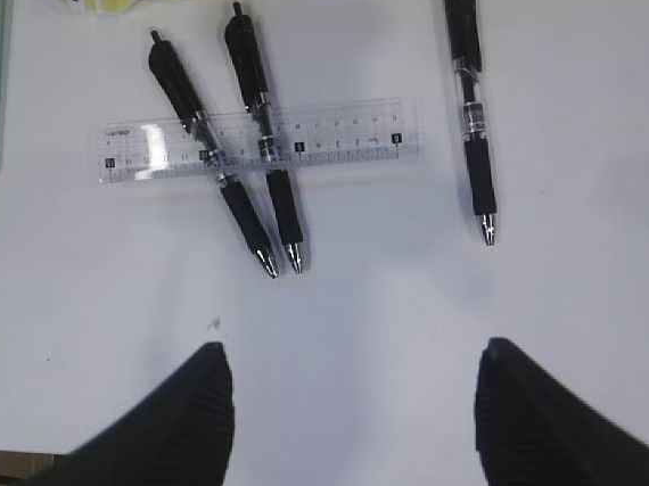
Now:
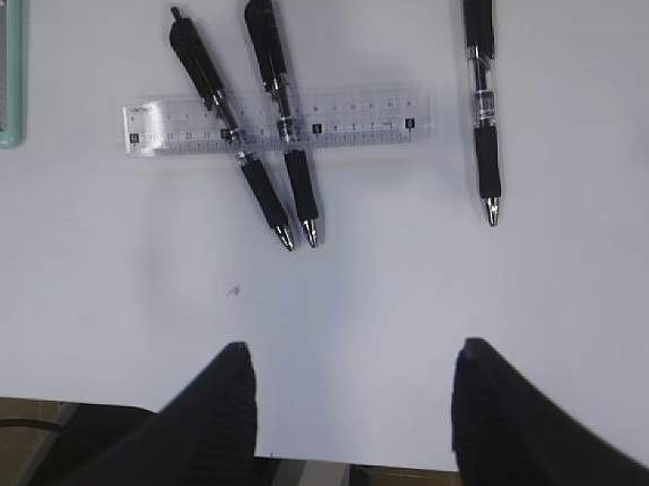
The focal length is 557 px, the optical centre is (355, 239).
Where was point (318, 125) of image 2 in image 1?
[300, 143]
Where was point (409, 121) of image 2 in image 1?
[395, 136]
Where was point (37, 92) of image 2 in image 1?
[11, 121]
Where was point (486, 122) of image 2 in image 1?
[477, 135]
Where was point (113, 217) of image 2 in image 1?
[85, 248]
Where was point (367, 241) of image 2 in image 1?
[355, 265]
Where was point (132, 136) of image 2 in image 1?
[108, 160]
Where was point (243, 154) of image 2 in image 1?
[222, 176]
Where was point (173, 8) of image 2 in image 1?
[153, 32]
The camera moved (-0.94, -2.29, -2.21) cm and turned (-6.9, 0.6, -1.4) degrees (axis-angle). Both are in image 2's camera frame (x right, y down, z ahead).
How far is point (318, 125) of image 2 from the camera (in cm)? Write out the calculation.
In image 1: (300, 143)
Lens distortion: small
Without the rotation = (300, 143) rotated by (6.9, -0.6, 1.4) degrees = (296, 71)
Disparity in y = 71 - 125 = -54 px
Pixels from centre = 71 - 239 = -168 px
Depth = (focal length * move down - pixels from centre * move ahead) / disparity = (557 * (-2.29) - (-168) * (-2.21)) / (-54) = (-1275.53 - 371.28) / (-54) = -1646.81 / (-54) = 30.5 cm
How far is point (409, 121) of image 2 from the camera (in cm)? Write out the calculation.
In image 1: (395, 136)
Lens distortion: small
Without the rotation = (395, 136) rotated by (6.9, -0.6, 1.4) degrees = (394, 66)
Disparity in y = 66 - 121 = -55 px
Pixels from centre = 66 - 239 = -173 px
Depth = (focal length * move down - pixels from centre * move ahead) / disparity = (557 * (-2.29) - (-173) * (-2.21)) / (-55) = (-1275.53 - 382.33) / (-55) = -1657.86 / (-55) = 30.1 cm
